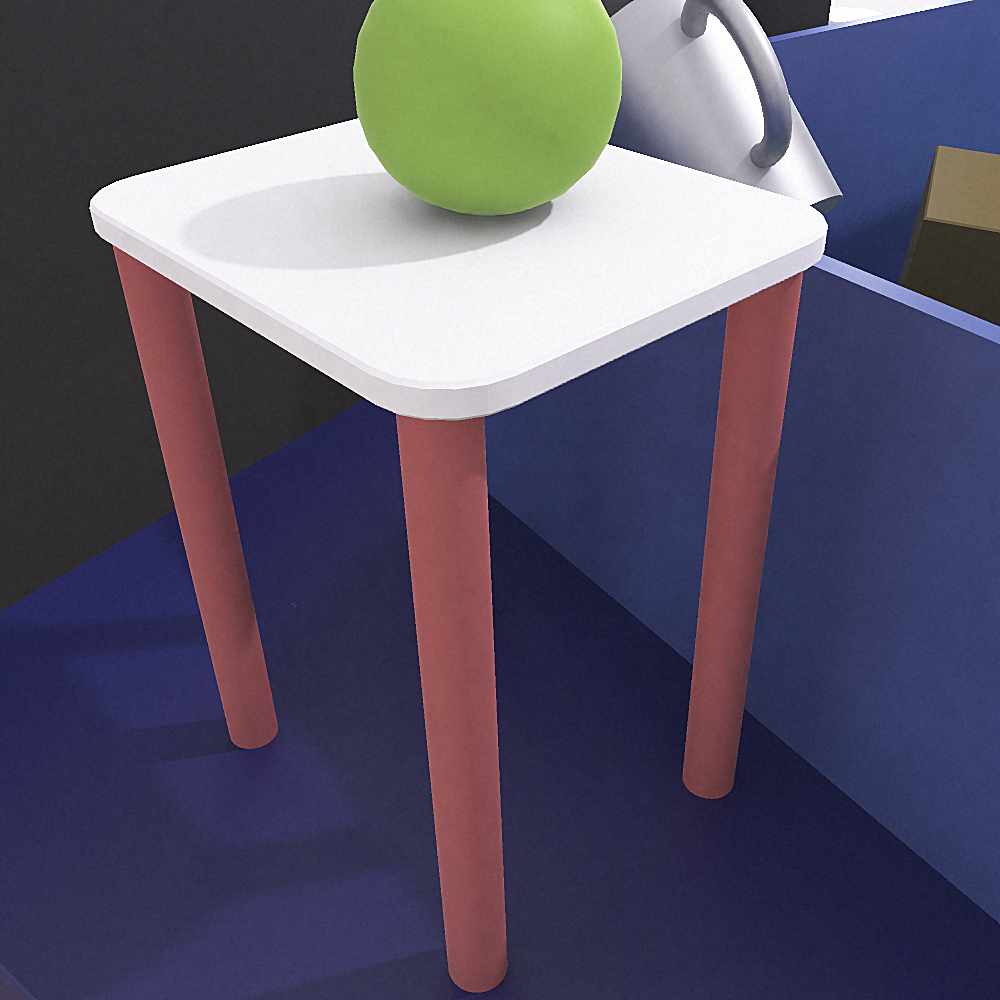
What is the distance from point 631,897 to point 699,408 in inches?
6.09

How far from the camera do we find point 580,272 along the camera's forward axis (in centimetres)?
23.5

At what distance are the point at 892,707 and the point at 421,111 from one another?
22.0 centimetres

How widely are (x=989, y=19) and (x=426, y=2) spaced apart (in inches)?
18.84

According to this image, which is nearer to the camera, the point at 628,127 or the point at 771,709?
the point at 771,709

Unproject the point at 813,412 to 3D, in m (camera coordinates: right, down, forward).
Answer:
(0.090, -0.025, 0.317)

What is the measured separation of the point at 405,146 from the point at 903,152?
0.447 meters

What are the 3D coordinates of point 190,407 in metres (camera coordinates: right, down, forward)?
(-0.087, -0.026, 0.311)

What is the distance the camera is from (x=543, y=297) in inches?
8.85

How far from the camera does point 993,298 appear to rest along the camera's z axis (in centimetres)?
42.4

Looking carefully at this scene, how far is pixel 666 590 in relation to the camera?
1.359ft

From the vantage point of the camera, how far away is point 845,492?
31.7 centimetres

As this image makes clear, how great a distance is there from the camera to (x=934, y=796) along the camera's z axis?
0.329 meters

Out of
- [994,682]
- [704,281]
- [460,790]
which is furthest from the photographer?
[994,682]

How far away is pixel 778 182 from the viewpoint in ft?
1.361

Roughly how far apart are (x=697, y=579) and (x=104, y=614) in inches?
9.42

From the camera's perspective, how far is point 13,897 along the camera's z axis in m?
0.340

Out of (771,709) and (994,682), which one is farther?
(771,709)

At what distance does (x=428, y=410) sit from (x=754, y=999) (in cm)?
20.6

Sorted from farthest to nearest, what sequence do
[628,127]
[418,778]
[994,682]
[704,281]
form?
1. [628,127]
2. [418,778]
3. [994,682]
4. [704,281]

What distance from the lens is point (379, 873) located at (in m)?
0.344

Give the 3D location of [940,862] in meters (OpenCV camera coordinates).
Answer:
(0.134, 0.110, 0.336)
